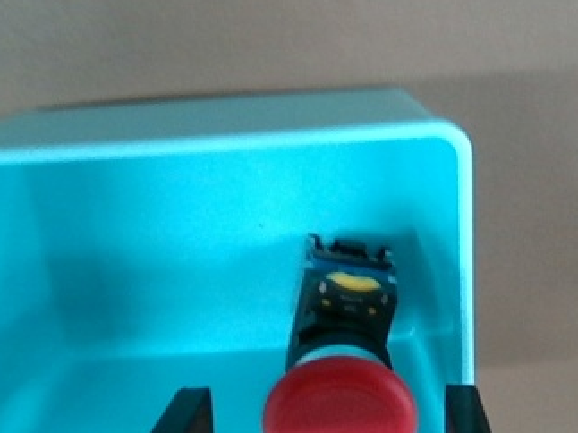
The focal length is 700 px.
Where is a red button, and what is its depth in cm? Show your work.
Location: (340, 416)
Edges: (263, 423), (416, 423)
Size in the image = 416 − 263 = 153 px
Physical size ≈ 3.7 cm
Distance from the camera = focal length × physical size / size in the image = 700 × 3.7 / 153 = 16.9 cm
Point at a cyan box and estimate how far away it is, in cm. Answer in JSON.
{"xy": [67, 267], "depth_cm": 23.1}
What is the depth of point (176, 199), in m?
0.226
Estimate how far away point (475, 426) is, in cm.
13.8
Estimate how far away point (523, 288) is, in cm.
24.5
